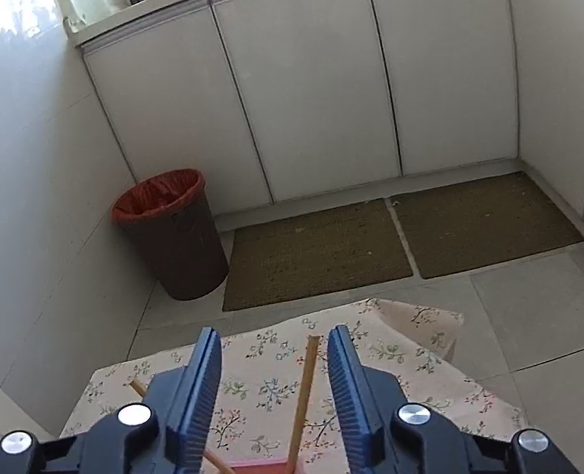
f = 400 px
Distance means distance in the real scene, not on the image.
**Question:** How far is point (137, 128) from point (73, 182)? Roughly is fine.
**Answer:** I'd say 29 centimetres.

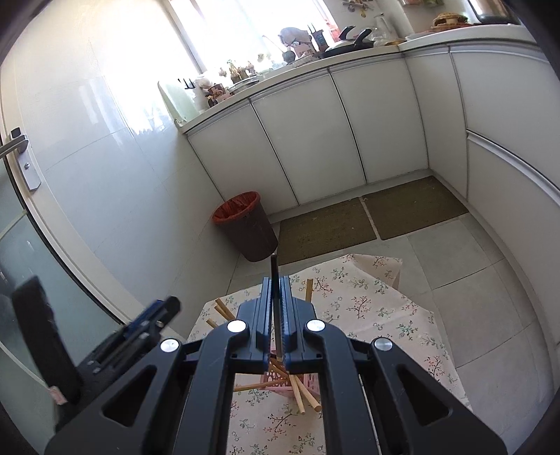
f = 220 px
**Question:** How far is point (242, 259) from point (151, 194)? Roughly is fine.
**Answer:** I'd say 62 centimetres.

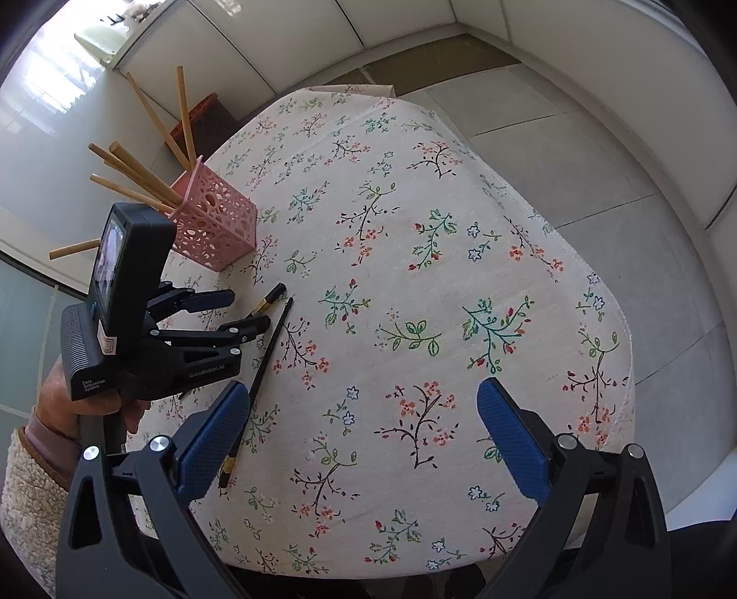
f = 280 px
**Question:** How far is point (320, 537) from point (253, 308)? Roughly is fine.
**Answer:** I'd say 21 centimetres.

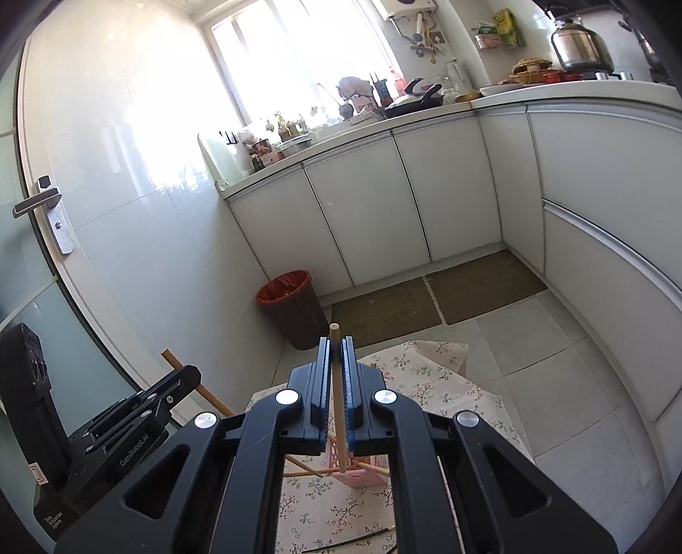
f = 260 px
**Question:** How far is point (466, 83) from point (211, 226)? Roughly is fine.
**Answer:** I'd say 155 centimetres.

